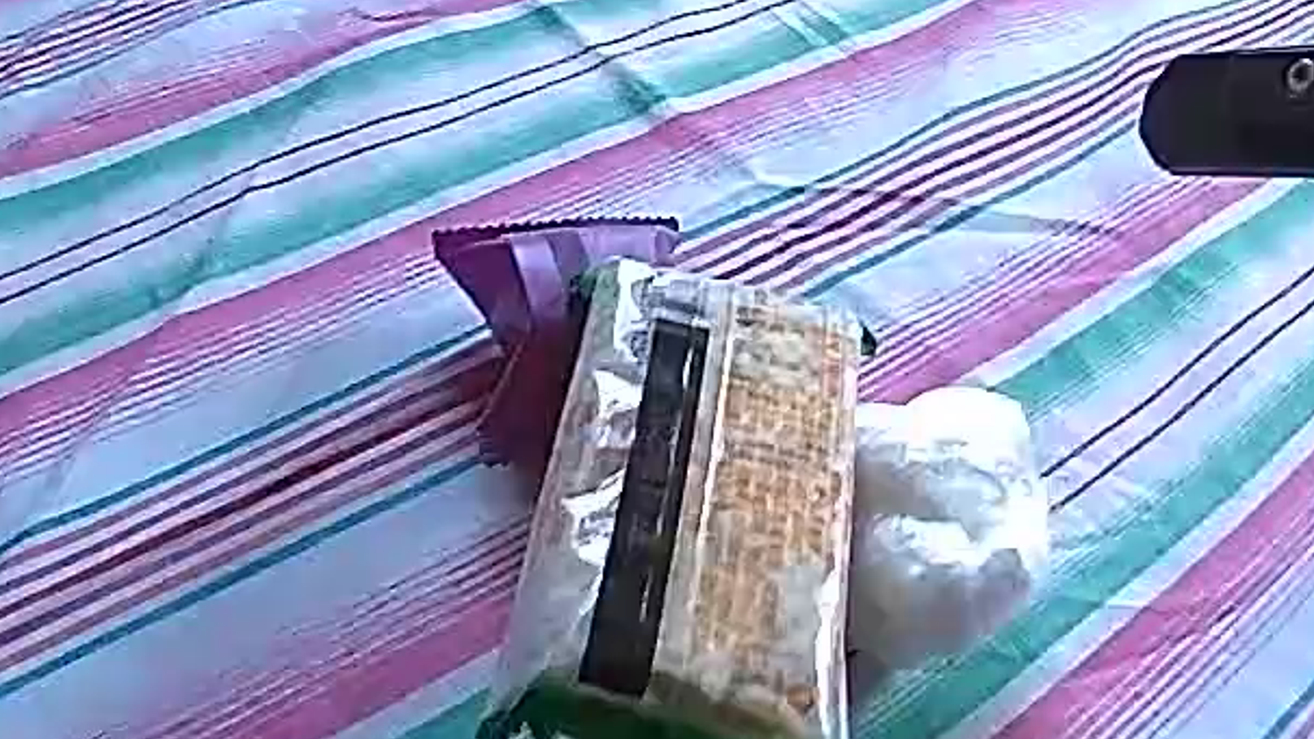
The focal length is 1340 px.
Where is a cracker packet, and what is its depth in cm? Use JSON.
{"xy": [684, 564], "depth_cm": 20.3}
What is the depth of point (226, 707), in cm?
23.9
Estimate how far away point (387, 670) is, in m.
0.246
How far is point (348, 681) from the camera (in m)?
0.245
